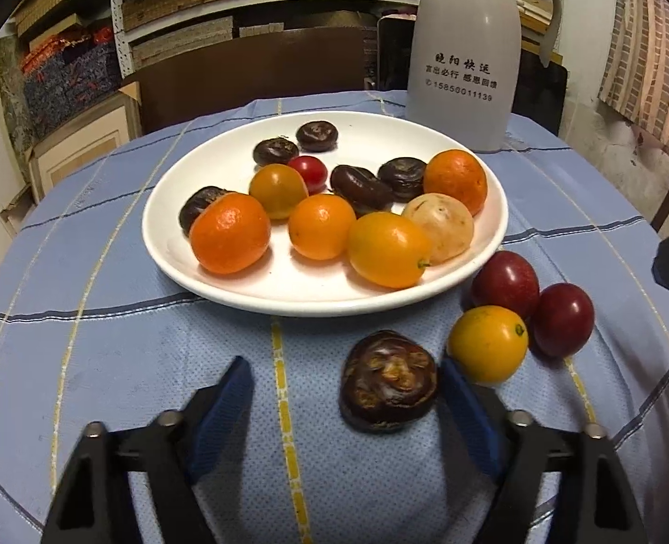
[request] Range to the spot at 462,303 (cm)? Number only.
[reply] 15.0
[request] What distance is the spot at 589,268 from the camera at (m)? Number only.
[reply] 0.167
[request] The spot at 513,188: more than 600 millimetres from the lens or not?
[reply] no
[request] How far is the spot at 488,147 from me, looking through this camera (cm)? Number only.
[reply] 29.4
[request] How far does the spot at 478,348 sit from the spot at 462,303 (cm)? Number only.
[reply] 5.2
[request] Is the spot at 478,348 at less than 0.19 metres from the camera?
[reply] yes
